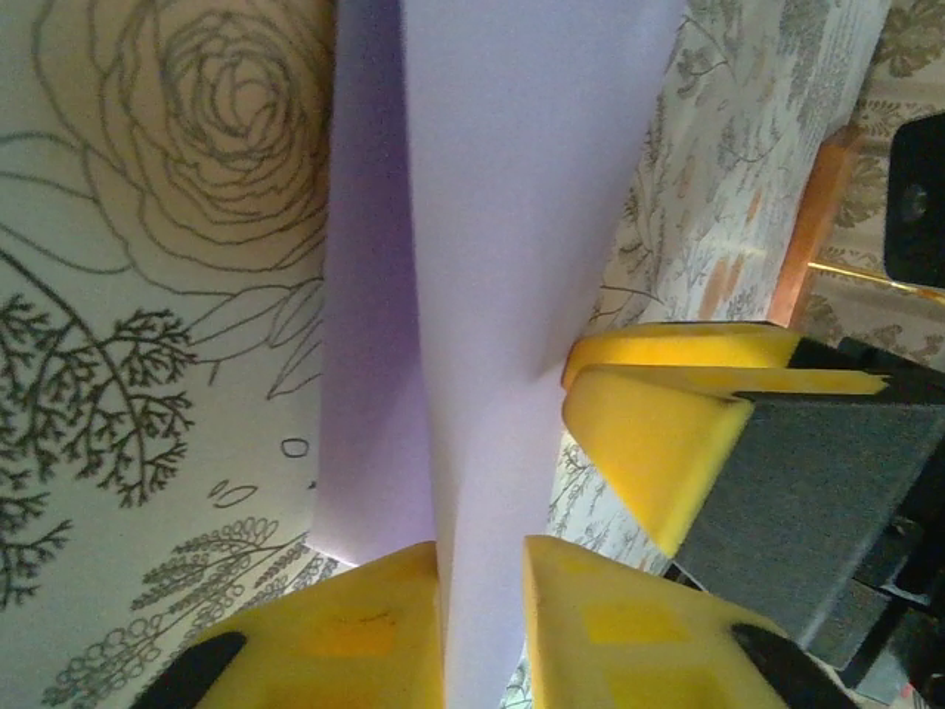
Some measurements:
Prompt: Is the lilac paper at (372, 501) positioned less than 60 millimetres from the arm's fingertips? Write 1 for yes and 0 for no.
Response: 1

